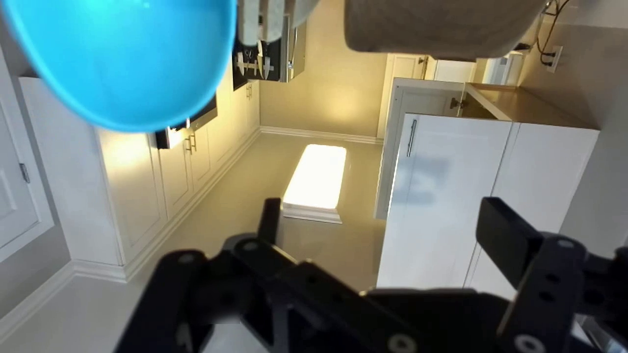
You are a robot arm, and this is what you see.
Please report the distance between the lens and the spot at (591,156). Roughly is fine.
It's 142 centimeters away.
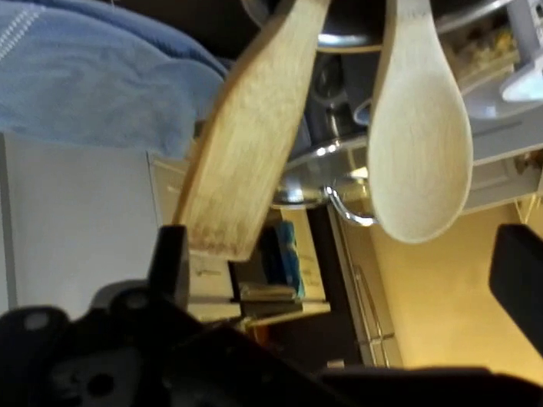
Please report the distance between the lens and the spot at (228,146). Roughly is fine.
It's 23 centimeters away.
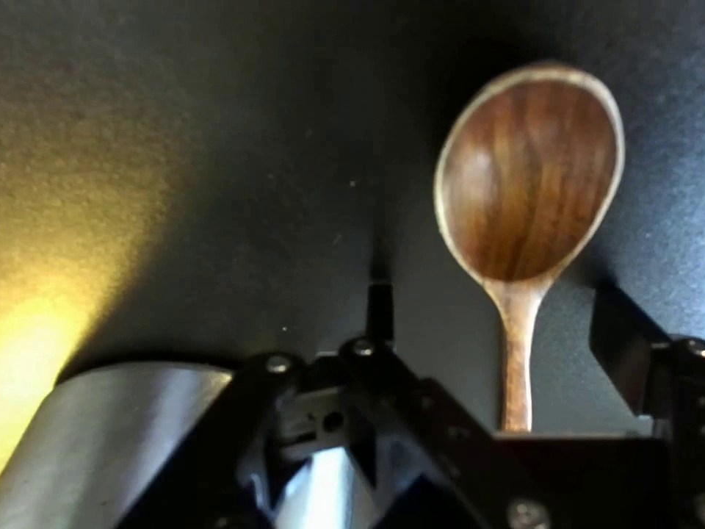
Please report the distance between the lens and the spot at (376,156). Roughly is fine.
It's 13 centimeters away.
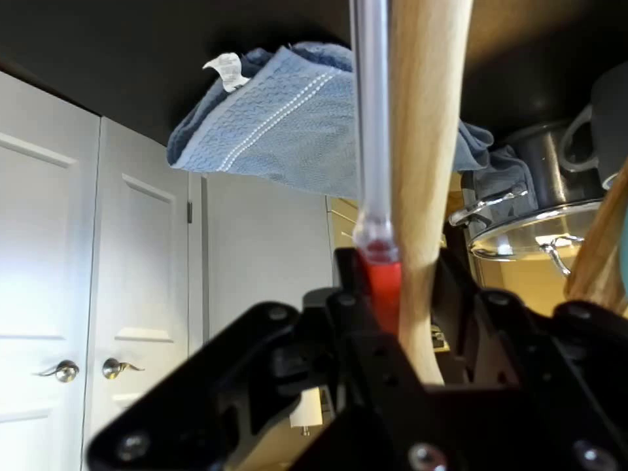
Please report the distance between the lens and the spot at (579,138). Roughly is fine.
It's 50 centimeters away.
